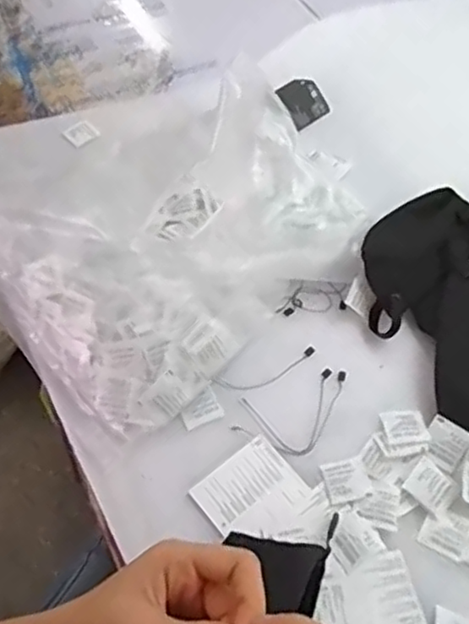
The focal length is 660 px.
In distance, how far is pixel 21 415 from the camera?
1519 mm

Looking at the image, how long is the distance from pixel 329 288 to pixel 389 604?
32.4 cm

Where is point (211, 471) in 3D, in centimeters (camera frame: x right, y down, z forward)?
(-2.2, 14.8, 61.9)

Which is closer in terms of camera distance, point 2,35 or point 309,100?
point 309,100

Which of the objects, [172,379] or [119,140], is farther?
[119,140]

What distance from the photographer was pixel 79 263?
0.65m

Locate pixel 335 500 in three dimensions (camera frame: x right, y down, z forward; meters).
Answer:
(0.090, 0.169, 0.605)

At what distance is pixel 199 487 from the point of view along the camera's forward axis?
0.61 meters

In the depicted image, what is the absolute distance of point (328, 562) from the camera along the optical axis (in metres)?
0.57

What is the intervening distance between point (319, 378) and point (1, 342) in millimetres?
857

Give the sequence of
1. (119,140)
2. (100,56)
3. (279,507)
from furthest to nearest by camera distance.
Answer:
(100,56), (119,140), (279,507)

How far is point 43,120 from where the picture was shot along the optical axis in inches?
35.16

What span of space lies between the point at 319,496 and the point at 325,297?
0.23 m

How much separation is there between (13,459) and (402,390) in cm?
113.2

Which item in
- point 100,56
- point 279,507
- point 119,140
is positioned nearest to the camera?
point 279,507

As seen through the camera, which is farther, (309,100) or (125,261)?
(309,100)

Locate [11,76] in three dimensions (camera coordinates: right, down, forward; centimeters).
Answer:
(-33.3, -35.2, 96.1)

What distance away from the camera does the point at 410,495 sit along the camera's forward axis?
0.61 m

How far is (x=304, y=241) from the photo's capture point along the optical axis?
709 millimetres

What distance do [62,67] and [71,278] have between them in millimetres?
476

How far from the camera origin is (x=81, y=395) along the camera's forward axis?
645 millimetres

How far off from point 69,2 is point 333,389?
80.6cm

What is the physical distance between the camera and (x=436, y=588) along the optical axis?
57.0cm
